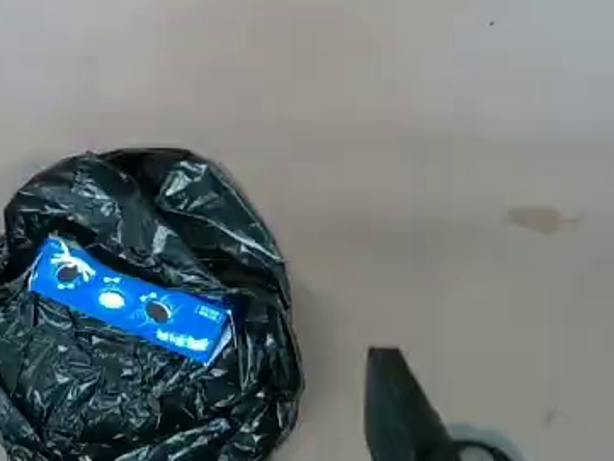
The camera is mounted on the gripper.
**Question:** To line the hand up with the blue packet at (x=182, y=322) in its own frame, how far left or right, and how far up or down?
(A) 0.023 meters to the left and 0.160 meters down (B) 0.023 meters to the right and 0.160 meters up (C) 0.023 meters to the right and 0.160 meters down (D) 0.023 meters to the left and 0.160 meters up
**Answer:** (A)

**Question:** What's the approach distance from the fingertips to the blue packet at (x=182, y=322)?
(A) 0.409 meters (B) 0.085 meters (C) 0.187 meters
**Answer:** (A)

